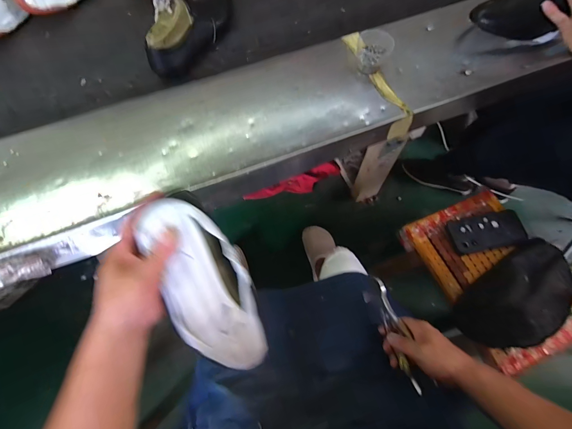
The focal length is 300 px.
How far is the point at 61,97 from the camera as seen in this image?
60.8 cm

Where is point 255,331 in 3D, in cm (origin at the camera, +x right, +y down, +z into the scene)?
(-4.0, 15.3, 39.3)

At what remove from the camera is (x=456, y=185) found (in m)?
1.216

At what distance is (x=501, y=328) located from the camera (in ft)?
1.973

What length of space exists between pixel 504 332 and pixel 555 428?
26.4 cm

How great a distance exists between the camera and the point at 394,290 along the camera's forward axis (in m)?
1.143

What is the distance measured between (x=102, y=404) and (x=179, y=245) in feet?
0.560

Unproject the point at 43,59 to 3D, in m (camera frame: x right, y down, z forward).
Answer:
(-0.525, -0.335, 0.649)

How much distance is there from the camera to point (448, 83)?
552mm

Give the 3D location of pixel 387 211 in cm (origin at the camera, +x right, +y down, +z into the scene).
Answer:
(42.3, -1.2, 125.3)

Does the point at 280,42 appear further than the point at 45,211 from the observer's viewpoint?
Yes

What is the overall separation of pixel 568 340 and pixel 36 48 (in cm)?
128.7

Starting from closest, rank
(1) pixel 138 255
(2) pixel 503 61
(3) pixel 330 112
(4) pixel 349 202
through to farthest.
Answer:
1. (1) pixel 138 255
2. (3) pixel 330 112
3. (2) pixel 503 61
4. (4) pixel 349 202

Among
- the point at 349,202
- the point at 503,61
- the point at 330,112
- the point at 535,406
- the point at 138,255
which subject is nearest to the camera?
the point at 138,255

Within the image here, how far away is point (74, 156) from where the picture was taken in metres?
0.516

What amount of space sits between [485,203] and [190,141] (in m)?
0.692

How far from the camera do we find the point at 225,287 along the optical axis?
0.359 meters

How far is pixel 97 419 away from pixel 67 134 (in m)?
0.474

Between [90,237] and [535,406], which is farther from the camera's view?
[90,237]

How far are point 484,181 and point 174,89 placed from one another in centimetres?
108.6

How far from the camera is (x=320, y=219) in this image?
1.270 metres

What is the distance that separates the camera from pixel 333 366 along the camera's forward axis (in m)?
0.571
